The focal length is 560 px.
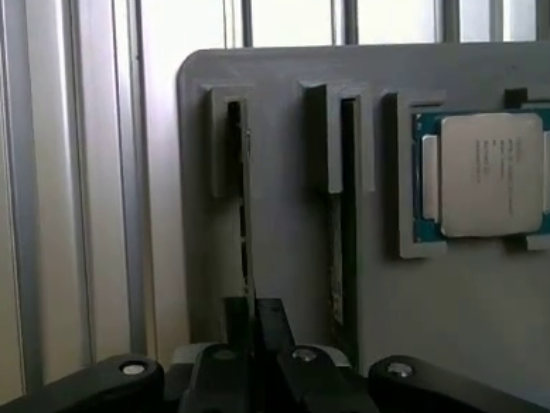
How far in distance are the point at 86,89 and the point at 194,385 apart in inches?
5.01

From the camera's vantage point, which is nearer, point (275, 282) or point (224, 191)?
point (224, 191)

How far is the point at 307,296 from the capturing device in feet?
0.679

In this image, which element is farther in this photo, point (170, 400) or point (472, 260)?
point (472, 260)

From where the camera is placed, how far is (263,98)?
0.196 meters

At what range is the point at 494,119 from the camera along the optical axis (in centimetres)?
19.8

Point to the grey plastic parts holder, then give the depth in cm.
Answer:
(492,318), 22.4 cm

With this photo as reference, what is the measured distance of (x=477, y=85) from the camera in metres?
0.211

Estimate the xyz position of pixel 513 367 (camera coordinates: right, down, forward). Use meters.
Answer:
(0.090, 0.061, 0.228)

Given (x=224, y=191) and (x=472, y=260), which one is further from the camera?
(x=472, y=260)

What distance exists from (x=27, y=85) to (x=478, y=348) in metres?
0.194

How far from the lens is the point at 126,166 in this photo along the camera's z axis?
196 millimetres

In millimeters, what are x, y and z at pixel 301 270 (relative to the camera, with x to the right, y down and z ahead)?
(9, 23, 206)

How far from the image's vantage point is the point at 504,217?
20.4cm

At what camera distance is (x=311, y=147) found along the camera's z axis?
0.195m

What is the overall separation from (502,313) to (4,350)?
186 millimetres

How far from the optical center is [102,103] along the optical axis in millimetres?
192

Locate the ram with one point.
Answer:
(246, 219)

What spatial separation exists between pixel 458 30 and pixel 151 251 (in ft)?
0.467
